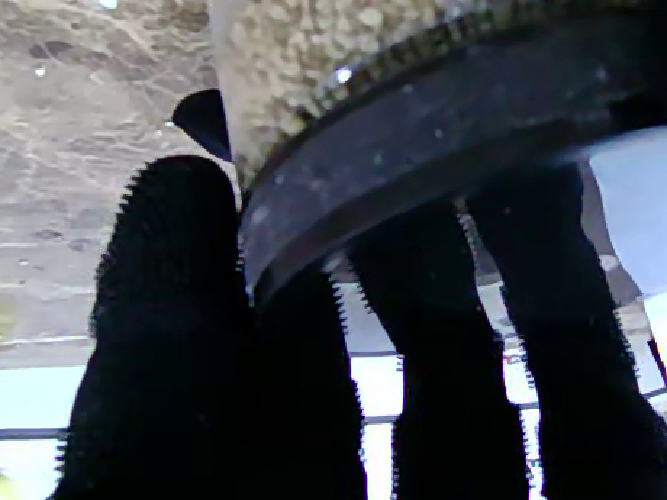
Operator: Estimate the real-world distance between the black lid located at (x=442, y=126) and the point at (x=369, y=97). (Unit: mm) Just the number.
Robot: 10
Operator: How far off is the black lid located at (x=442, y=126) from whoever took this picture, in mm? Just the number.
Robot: 79
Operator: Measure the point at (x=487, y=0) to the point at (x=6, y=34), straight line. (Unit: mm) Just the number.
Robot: 155
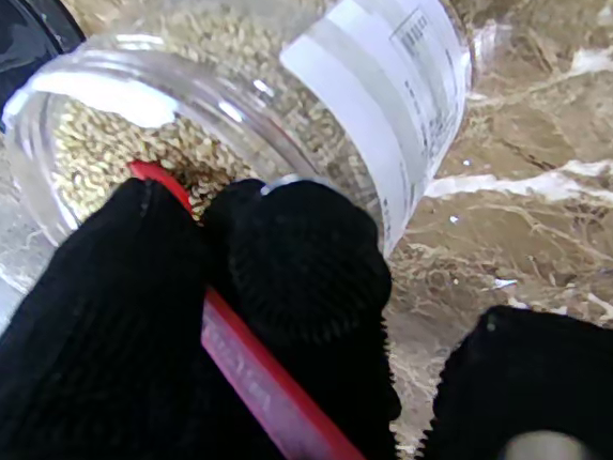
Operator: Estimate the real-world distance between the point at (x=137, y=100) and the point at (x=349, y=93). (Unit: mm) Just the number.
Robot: 39
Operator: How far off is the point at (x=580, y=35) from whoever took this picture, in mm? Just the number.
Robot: 147
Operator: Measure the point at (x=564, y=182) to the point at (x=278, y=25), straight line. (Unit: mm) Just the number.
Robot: 105
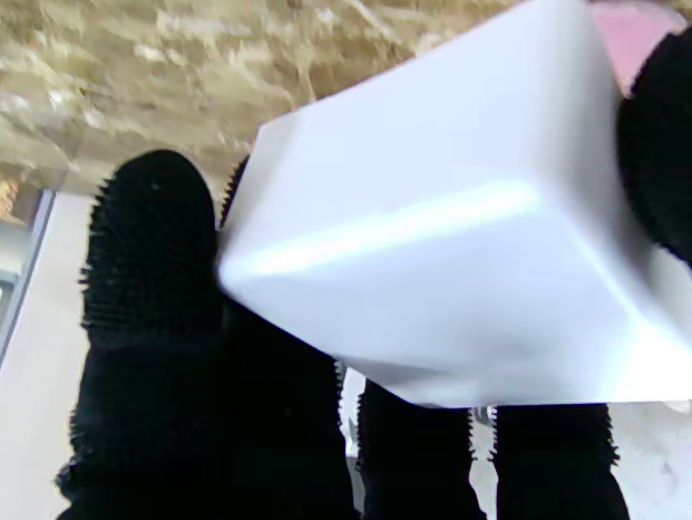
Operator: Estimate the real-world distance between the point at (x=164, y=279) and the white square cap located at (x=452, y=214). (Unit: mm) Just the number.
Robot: 44
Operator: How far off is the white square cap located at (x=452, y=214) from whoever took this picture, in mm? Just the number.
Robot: 70
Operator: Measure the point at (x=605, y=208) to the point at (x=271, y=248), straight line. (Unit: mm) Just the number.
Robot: 46
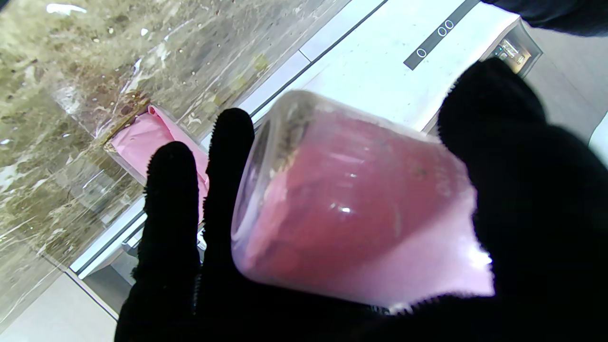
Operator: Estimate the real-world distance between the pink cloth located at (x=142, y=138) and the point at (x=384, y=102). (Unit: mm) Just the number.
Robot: 627
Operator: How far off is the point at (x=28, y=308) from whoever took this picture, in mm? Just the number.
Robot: 491
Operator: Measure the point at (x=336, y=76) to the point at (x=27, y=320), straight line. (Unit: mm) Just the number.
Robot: 847
